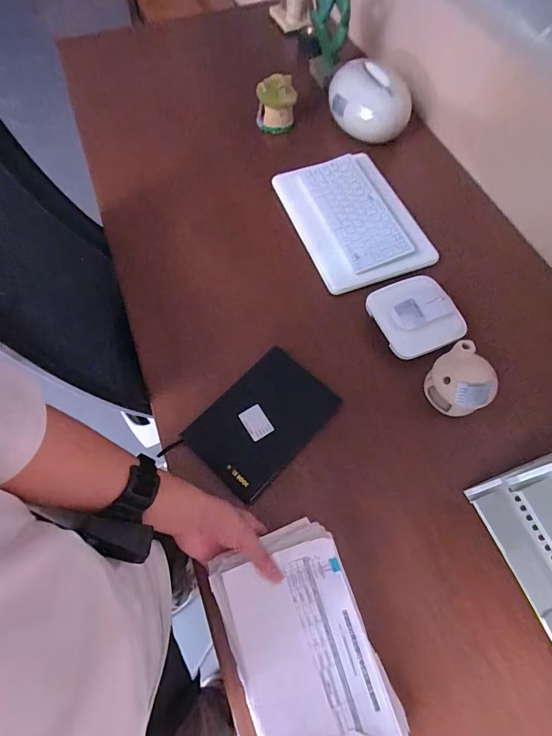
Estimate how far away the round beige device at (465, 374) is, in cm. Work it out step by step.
Edge pixels: (432, 406), (488, 361)
True span: about 10.9 cm
Apparent span = sqrt((488 - 432)^2 + (406 - 361)^2) = 72 px
Focal length: about 380 px
Distance from the camera = focal length * true span / apparent span = 380 * 10.9 / 72 = 57.5 cm
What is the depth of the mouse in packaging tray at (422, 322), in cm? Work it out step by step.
Edge pixels: (395, 282), (437, 350)
True span: about 13.3 cm
Apparent span = sqrt((437 - 395)^2 + (350 - 282)^2) = 80 px
Distance from the camera = focal length * true span / apparent span = 380 * 13.3 / 80 = 63.2 cm
